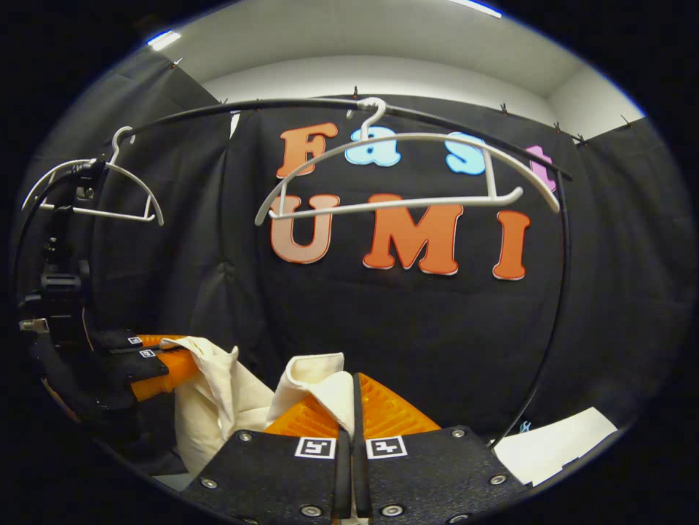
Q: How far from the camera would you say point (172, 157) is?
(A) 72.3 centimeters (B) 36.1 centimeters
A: A
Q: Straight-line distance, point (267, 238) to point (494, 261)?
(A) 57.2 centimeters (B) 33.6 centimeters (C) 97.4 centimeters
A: C
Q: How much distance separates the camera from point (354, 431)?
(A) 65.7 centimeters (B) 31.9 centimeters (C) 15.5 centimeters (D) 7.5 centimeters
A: D
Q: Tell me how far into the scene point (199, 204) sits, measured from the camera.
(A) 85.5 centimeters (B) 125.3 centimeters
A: A
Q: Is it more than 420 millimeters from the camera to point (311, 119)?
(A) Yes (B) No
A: A
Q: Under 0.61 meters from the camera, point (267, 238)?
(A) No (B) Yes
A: A
